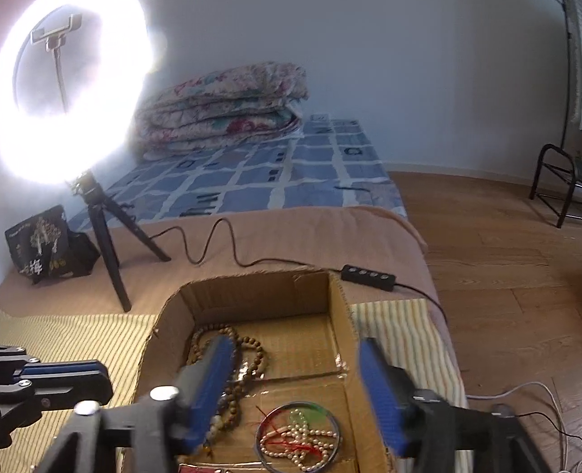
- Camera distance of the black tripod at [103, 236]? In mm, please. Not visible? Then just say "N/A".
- 325 mm
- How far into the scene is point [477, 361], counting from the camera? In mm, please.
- 513 mm
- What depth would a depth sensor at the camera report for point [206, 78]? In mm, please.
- 918 mm
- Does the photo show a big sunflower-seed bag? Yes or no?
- no
